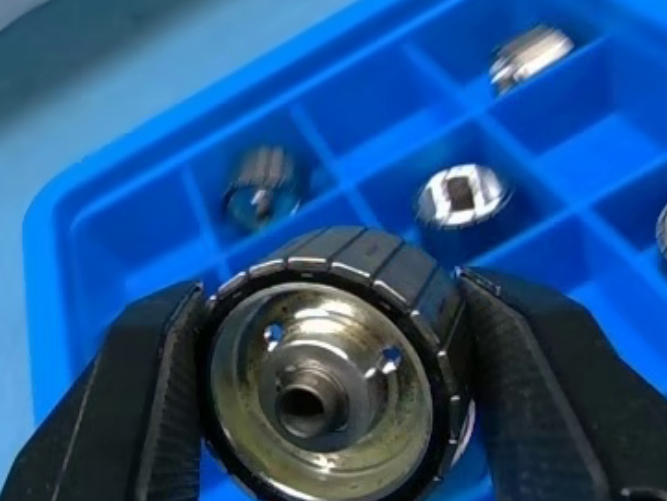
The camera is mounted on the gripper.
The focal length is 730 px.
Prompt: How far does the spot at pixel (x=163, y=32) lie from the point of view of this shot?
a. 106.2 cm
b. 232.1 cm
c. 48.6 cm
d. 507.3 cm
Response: c. 48.6 cm

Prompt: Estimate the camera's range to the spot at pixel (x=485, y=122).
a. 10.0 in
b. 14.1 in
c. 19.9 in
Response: a. 10.0 in

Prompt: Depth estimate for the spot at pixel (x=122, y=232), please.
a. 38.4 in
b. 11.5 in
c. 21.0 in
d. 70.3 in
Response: b. 11.5 in

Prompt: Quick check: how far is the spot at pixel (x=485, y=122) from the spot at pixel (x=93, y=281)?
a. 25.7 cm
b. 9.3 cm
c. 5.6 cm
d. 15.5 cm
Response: d. 15.5 cm

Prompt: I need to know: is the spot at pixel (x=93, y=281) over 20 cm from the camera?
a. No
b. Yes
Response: b. Yes

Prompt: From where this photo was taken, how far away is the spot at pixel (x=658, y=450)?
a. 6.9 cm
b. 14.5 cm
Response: a. 6.9 cm

